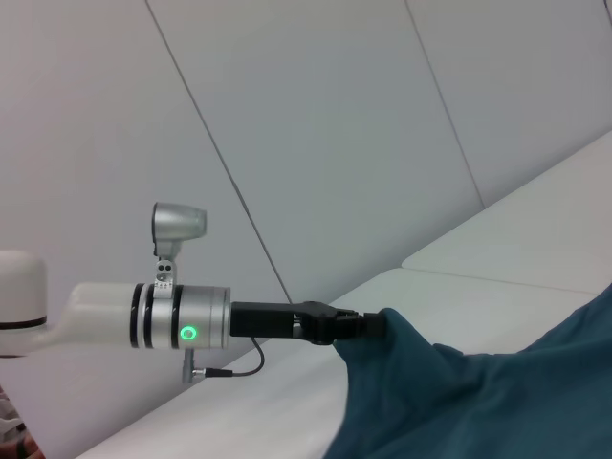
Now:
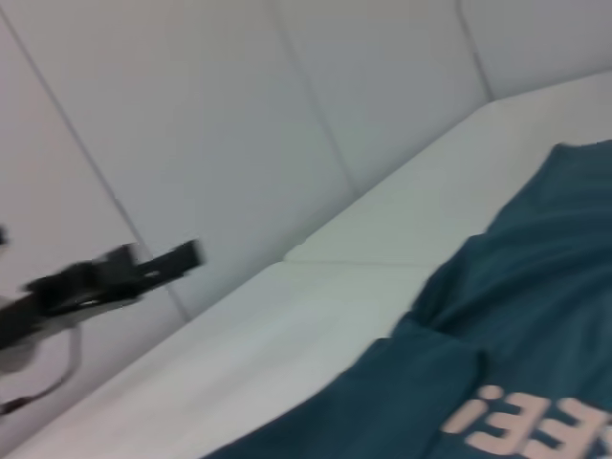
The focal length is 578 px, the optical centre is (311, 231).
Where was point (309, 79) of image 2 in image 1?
[442, 81]
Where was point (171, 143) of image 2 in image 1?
[296, 140]
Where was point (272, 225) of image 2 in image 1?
[388, 230]
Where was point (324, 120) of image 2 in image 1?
[454, 125]
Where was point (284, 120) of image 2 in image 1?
[412, 122]
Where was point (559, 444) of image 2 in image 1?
out of view
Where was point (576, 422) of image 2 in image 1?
out of view
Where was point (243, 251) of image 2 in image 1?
[357, 254]
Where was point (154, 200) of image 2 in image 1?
[275, 195]
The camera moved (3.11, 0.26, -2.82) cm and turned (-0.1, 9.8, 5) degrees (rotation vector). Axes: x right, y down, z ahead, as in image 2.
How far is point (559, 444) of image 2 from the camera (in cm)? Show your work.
Match in image 1: out of view, so can't triangulate
Depth by eye ≈ 35.3 cm
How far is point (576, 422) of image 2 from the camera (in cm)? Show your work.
Match in image 1: out of view, so can't triangulate
Depth by eye ≈ 36.2 cm
